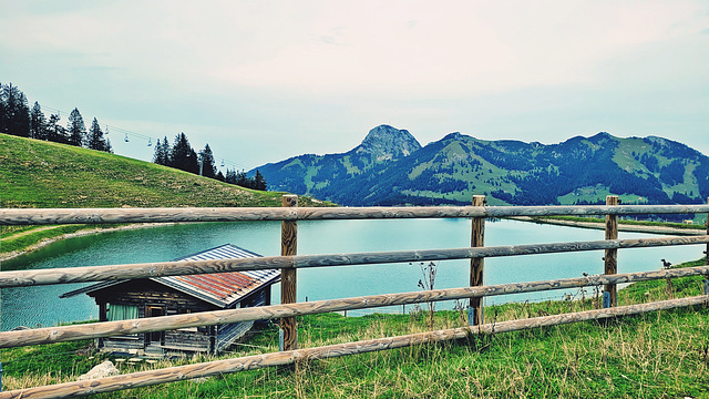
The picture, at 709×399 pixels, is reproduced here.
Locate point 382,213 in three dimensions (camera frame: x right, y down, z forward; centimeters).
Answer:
(32, 16, 462)

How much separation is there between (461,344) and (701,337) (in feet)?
9.85

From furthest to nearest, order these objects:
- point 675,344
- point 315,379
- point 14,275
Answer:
point 675,344 > point 315,379 > point 14,275

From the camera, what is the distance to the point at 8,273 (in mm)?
3318

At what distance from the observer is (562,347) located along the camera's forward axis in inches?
183

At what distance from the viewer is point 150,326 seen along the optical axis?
3654 millimetres

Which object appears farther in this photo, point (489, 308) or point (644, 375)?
point (489, 308)

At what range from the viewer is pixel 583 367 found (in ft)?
13.8

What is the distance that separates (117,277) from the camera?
359 cm

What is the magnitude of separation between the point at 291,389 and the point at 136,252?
44.2 metres

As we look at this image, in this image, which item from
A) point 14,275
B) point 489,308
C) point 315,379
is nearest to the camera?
point 14,275

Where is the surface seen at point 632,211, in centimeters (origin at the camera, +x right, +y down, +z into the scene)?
(410, 17, 593)

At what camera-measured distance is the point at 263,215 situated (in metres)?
4.09

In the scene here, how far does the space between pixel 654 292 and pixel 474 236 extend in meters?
7.21

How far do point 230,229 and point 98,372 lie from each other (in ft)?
182

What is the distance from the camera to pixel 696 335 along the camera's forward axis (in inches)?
199

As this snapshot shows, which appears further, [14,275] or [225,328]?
[225,328]

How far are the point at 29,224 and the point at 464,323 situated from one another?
5083 mm

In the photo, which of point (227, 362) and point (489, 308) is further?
point (489, 308)

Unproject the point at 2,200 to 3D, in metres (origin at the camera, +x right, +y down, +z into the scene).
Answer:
(-48.72, 0.08, 55.62)

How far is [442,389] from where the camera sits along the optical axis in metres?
3.68

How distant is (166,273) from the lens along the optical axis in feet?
12.3

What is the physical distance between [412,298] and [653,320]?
3.85m
